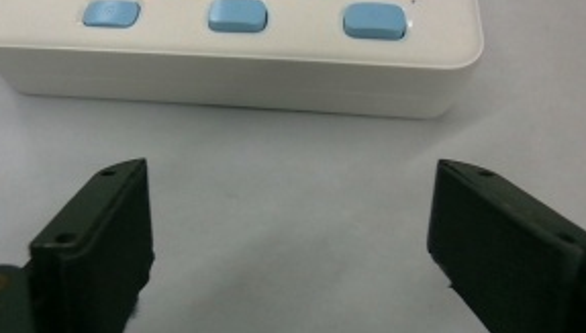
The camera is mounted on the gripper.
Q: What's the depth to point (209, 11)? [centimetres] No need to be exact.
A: 14 centimetres
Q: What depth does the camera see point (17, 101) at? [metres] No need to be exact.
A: 0.16 metres
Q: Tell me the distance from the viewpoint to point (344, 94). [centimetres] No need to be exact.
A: 15 centimetres
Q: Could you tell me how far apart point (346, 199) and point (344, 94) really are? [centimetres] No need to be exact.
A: 3 centimetres
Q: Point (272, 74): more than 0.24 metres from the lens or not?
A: nope
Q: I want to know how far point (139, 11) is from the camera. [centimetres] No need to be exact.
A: 14 centimetres
